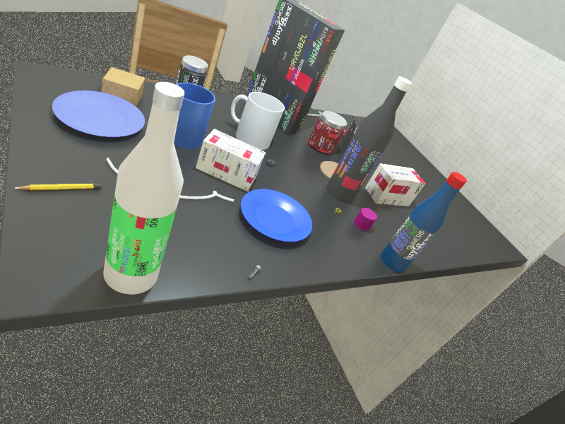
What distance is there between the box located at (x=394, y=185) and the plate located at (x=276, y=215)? 34 centimetres
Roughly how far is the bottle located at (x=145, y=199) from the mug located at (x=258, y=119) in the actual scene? 54 centimetres
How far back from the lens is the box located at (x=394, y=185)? 99 centimetres
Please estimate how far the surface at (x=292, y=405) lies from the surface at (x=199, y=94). 122 centimetres
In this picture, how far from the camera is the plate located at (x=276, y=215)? 82 centimetres
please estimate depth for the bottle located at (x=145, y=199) 46 centimetres
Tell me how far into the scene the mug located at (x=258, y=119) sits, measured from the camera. 95 centimetres
